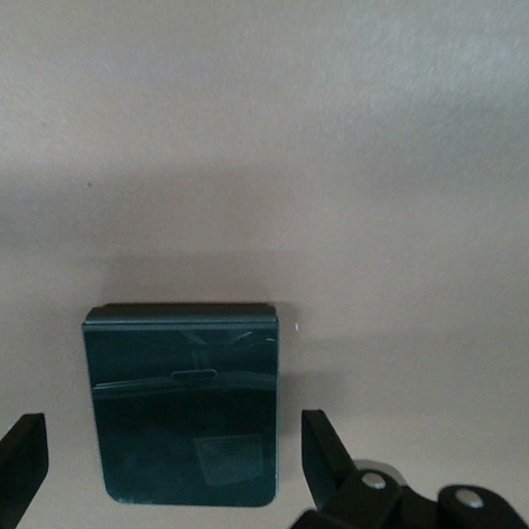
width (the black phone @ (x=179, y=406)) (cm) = 6.8
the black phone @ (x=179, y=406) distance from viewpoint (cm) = 16.0
